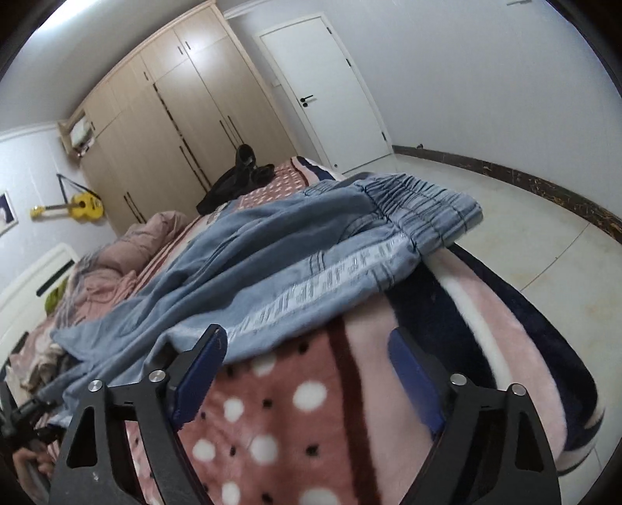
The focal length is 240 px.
**Question:** Tell me the distance between the camera and the spot at 159,304. Measure in m. A rough figure will do. Digits only.
**Answer:** 0.25

**Question:** Which is the more faraway one, the spot at 193,309 or the spot at 112,157?
**Answer:** spot at 112,157

**Question:** depth from camera for the spot at 435,161
Measure in m. A rough figure will do. Digits only.
**Answer:** 1.72

**Question:** In this picture, how far from the camera is the spot at 289,69? Measure in m. A rough figure will do. Digits only.
**Answer:** 1.96

**Question:** Looking at this photo, is the spot at 366,444 or the spot at 111,263 farther from where the picture was taken?
**Answer:** spot at 111,263

**Question:** The spot at 112,157 is how far from the spot at 159,304? Measure in m. A rough figure will do. Digits only.
**Answer:** 2.52

